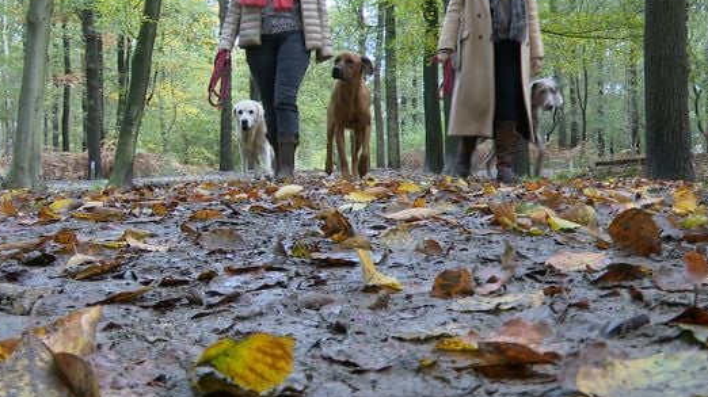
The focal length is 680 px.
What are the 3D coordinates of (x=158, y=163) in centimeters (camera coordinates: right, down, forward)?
(-722, -130, 2485)

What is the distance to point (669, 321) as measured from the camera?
3.43ft

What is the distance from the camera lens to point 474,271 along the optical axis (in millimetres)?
1684

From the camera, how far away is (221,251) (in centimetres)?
220

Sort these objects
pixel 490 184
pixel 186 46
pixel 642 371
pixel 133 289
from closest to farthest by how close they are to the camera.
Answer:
pixel 642 371 → pixel 133 289 → pixel 490 184 → pixel 186 46

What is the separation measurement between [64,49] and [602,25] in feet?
68.4

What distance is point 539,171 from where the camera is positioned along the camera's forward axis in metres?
12.0

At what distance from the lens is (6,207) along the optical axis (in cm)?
377

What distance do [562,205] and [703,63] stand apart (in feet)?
67.2

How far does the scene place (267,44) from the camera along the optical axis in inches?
231

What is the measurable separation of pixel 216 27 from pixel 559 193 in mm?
19984

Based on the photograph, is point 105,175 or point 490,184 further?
point 105,175

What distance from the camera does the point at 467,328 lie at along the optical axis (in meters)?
1.18

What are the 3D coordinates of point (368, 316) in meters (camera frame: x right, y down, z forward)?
(0.03, 0.22, 1.32)

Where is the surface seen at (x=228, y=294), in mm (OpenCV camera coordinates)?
(-278, 213, 1514)

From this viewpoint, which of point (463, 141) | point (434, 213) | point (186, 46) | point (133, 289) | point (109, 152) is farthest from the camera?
point (109, 152)

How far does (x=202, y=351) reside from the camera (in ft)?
3.47

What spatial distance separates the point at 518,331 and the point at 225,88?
5.92m

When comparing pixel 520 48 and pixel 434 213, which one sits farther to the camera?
pixel 520 48

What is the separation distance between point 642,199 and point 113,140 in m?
28.0

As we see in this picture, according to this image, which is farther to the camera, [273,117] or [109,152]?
[109,152]

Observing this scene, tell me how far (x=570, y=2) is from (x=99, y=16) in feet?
45.5

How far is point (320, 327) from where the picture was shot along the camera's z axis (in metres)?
1.26
